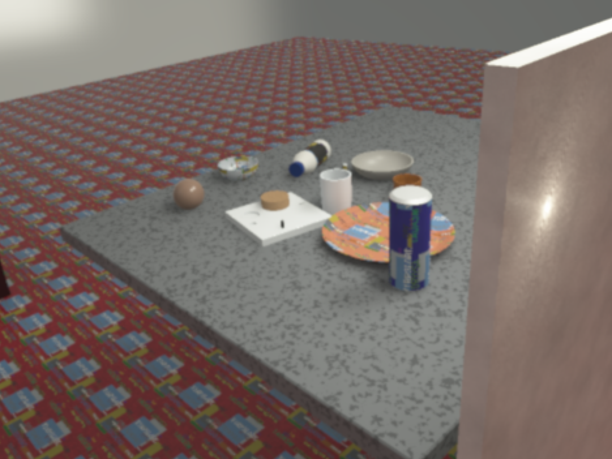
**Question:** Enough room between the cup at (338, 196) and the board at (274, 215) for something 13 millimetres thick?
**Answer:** no

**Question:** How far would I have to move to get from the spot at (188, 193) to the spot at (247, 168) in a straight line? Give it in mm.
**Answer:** 160 millimetres

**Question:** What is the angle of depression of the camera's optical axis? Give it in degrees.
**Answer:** 27°

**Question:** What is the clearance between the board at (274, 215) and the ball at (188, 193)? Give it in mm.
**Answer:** 60 millimetres

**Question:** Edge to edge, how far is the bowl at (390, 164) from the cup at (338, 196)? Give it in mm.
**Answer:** 99 millimetres

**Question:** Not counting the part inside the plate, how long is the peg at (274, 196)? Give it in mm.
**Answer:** 17 millimetres

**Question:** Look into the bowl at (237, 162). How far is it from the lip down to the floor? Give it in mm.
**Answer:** 26 millimetres

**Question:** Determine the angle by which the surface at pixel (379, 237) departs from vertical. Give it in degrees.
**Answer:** 90°

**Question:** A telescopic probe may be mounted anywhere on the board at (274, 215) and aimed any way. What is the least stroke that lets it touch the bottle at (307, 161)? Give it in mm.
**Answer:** 80 millimetres

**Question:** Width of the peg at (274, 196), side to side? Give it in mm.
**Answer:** 50 millimetres

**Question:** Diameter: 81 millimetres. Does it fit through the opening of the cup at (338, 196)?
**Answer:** no

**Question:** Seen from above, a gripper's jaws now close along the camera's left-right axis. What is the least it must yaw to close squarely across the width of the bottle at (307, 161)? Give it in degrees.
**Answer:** 27°

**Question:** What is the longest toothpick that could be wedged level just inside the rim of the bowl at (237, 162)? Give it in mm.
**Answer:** 79 millimetres

